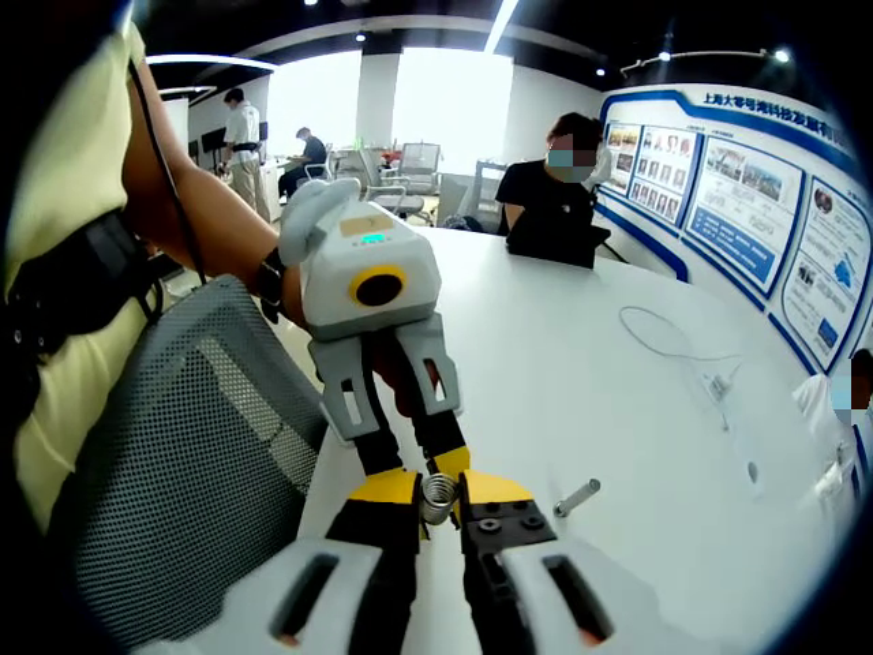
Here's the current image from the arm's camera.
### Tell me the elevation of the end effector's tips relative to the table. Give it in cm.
The tool tip's height over the table is 10.8 cm.

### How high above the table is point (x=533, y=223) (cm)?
Measured up from the table, point (x=533, y=223) is at 8.4 cm.

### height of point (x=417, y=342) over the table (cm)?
Point (x=417, y=342) is 12.5 cm above the table.

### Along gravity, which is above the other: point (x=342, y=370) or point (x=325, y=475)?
Of point (x=342, y=370) and point (x=325, y=475), point (x=342, y=370) is higher.

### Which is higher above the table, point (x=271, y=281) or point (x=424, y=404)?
Of point (x=271, y=281) and point (x=424, y=404), point (x=271, y=281) is higher.

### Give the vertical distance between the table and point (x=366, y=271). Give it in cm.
Measured up from the table, point (x=366, y=271) is at 17.8 cm.

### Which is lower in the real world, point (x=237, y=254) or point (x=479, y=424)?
The one that's lower is point (x=479, y=424).

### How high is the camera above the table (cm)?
The lens's height over the table is 23.4 cm.

